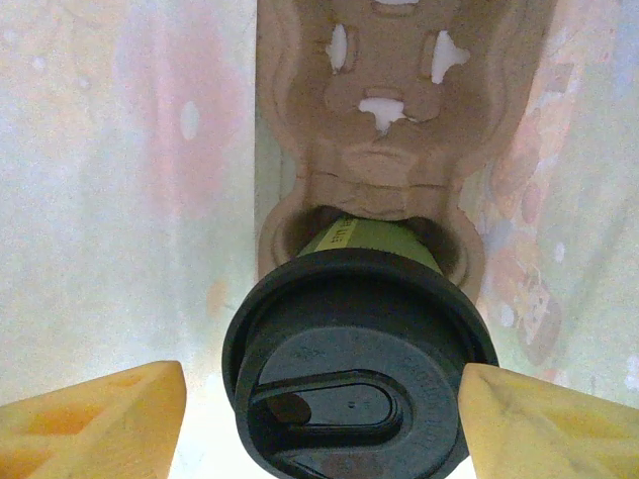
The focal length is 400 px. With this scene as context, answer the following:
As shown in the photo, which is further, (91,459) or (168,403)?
(168,403)

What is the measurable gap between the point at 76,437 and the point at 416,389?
8.2cm

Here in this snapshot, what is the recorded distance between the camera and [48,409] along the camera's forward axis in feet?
0.229

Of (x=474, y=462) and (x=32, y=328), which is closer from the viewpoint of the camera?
(x=474, y=462)

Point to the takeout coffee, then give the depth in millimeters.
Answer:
[360,371], 111 millimeters

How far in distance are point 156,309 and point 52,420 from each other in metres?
0.198

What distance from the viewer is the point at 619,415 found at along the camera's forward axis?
68 millimetres

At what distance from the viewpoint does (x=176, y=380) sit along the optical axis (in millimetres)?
91

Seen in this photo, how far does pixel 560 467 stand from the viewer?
5.7 cm

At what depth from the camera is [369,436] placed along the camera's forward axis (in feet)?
0.390

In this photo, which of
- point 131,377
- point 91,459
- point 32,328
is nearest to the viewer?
point 91,459

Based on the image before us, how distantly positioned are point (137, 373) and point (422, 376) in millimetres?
71

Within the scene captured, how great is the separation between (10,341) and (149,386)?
0.281 m

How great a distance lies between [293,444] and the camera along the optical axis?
12.3cm

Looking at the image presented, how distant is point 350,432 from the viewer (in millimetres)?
120

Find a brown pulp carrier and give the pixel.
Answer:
(390, 109)

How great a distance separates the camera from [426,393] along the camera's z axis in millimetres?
110

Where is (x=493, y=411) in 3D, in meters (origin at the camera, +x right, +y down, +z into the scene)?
(0.034, 0.034, 0.077)

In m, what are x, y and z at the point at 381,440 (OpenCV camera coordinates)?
(0.019, 0.060, 0.119)
